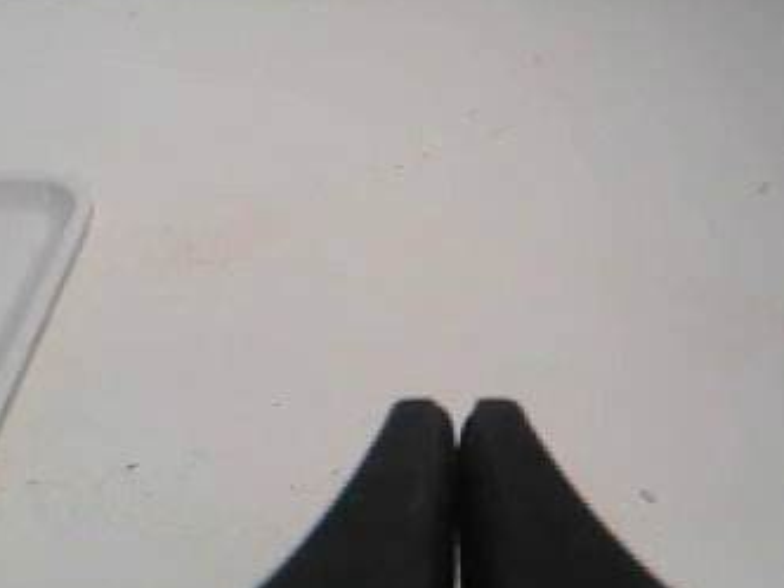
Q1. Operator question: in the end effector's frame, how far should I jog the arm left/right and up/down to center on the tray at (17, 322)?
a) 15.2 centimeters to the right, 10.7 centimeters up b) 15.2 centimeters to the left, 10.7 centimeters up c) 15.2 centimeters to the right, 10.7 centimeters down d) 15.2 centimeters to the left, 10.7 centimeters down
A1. d)

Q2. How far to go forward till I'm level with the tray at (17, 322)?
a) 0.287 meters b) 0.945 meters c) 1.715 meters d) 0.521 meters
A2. a)

